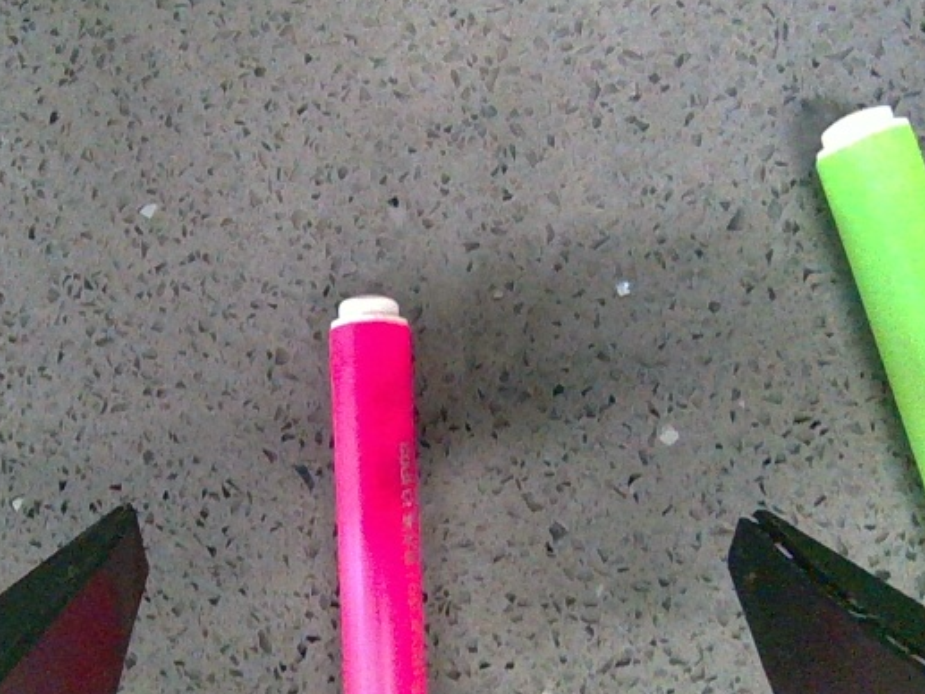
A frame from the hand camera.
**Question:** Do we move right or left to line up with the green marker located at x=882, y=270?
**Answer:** right

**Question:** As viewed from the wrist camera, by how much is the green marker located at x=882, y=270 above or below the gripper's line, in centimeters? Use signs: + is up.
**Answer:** 2.3

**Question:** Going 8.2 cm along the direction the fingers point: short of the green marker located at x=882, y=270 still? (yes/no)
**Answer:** No

